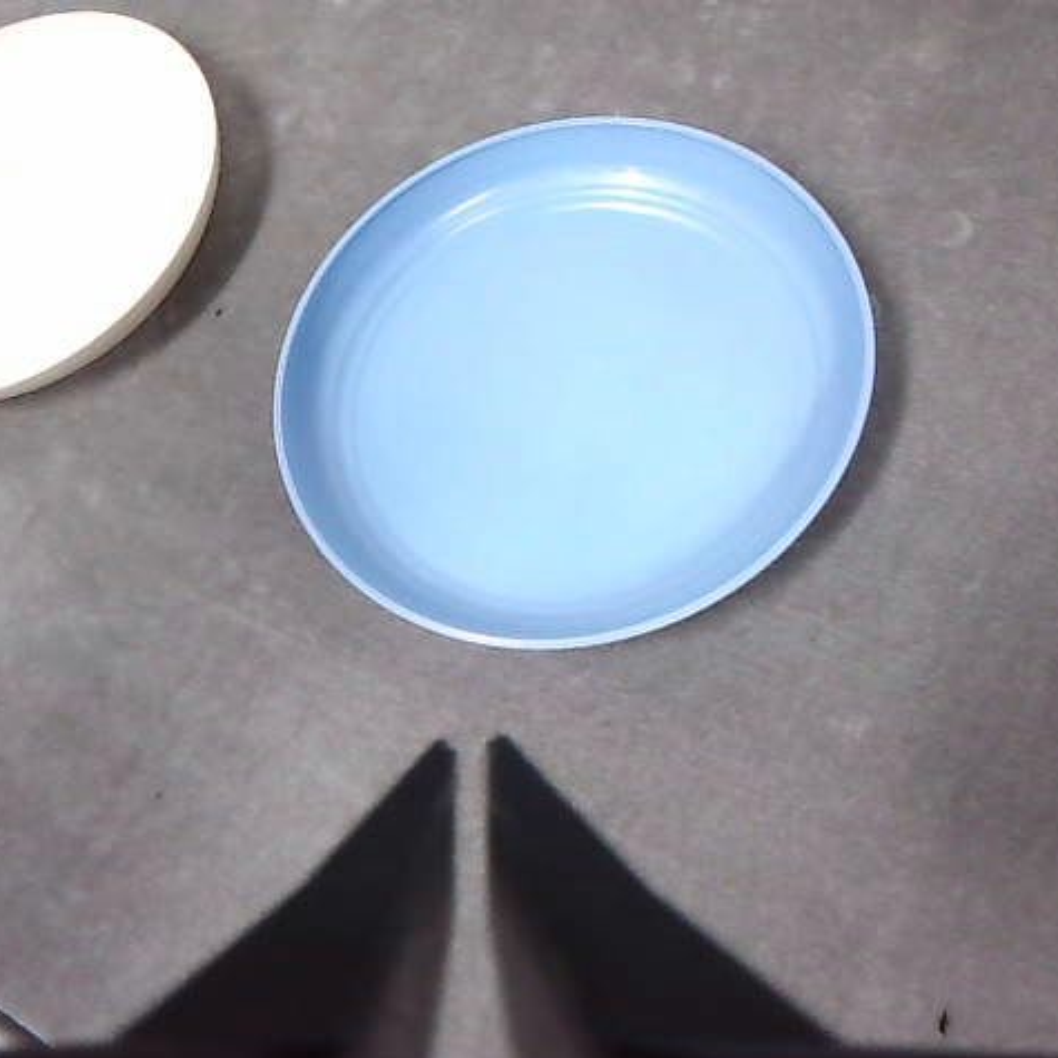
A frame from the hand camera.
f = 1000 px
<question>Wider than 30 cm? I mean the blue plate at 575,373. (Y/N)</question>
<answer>N</answer>
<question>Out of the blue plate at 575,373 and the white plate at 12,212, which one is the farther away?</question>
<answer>That would be the white plate.</answer>
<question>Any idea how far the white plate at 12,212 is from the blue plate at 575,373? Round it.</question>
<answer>Roughly 27 cm in a straight line.</answer>
